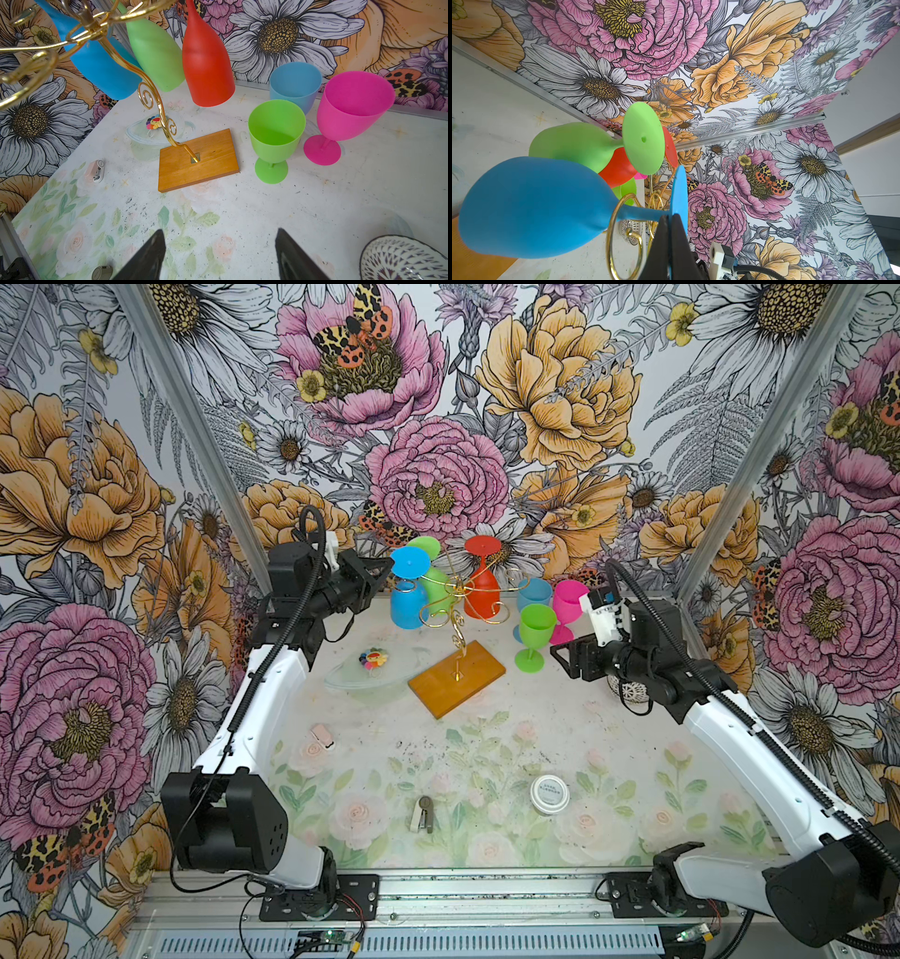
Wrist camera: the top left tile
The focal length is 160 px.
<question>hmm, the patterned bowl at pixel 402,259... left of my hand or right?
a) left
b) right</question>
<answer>b</answer>
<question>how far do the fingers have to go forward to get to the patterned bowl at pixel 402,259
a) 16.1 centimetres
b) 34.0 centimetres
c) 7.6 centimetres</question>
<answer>c</answer>
